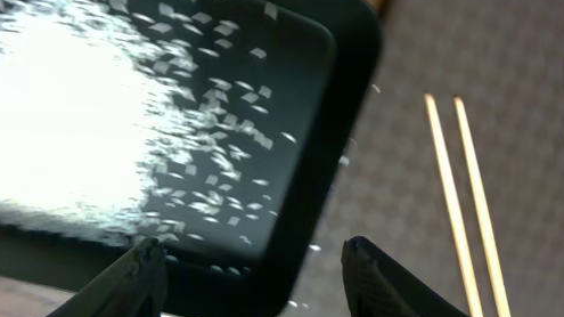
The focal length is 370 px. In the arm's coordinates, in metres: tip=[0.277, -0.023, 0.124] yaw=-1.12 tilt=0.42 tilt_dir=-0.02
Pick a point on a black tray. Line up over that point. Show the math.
Black tray: pixel (231, 301)
Where the gripper would land: (207, 163)
Offset right in the image ≈ 0.014 m
Offset up in the image ≈ -0.080 m
Image right, in the arm's axes = (cos(yaw), sin(yaw)) = (cos(-1.12), sin(-1.12)) = (0.436, -0.900)
Image up, in the arm's axes = (-sin(yaw), cos(yaw)) = (0.900, 0.436)
Move = offset right · image right + offset up · image up = 0.014 · (0.436, -0.900) + (-0.080) · (0.900, 0.436) = (-0.066, -0.047) m
New position = tip + move = (0.277, -0.023) + (-0.066, -0.047) = (0.211, -0.070) m
Distance to move = √((-0.066)² + (-0.047)²) = 0.081 m
Already lined up (within 0.02 m)? 0.081 ≥ 0.02, so no
